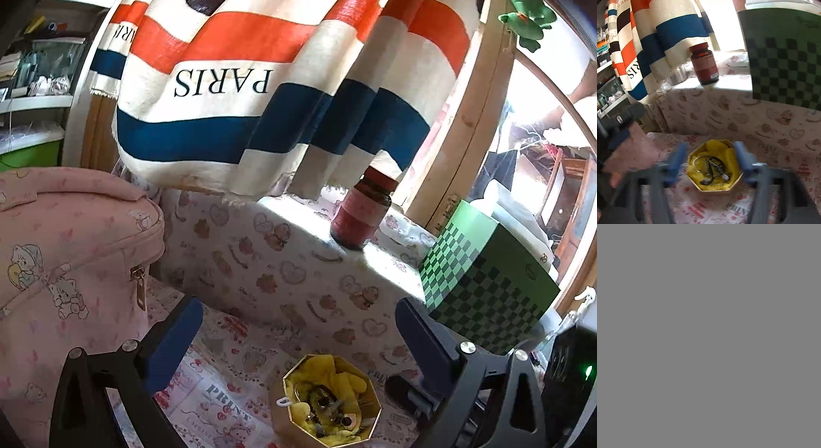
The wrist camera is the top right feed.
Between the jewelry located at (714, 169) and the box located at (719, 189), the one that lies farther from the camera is the jewelry.
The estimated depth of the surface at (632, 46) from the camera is 0.23 m.
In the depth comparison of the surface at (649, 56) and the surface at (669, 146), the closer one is the surface at (649, 56).
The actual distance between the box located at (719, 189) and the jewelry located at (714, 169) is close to 0.06 m.
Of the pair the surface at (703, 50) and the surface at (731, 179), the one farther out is the surface at (703, 50).
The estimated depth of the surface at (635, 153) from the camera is 0.21 m.
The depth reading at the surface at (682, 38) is 0.19 m.
